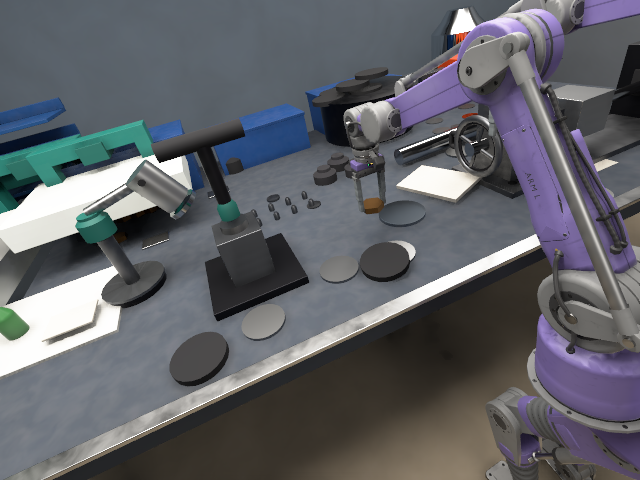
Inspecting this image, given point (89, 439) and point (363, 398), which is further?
point (363, 398)

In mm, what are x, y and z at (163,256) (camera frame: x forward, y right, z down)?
(1178, -553, 58)

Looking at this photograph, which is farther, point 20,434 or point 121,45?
point 121,45

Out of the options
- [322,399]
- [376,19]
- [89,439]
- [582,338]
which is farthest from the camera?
[376,19]

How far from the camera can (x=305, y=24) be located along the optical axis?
90.76 inches

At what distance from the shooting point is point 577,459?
0.723 meters

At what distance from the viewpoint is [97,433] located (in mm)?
667

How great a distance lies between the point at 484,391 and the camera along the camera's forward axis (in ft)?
4.426

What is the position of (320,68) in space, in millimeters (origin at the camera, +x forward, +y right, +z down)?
(2479, 4, -1276)

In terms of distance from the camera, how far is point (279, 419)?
4.663 feet

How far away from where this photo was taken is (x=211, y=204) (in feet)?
4.786

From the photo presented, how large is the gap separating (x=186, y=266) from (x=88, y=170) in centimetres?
74.7

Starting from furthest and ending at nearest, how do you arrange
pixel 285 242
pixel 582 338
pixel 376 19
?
pixel 376 19
pixel 285 242
pixel 582 338

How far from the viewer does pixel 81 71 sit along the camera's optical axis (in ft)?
6.513

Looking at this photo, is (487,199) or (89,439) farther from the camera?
(487,199)

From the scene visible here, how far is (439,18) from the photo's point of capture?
2632 millimetres

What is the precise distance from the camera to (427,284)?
804mm

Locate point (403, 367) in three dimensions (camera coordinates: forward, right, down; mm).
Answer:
(1504, 377, 576)

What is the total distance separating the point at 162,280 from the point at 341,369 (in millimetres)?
922

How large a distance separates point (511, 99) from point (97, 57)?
239.3 cm

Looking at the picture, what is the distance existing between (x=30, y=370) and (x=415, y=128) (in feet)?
5.806

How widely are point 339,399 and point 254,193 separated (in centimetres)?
96.9

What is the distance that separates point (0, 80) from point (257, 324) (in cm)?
224.8
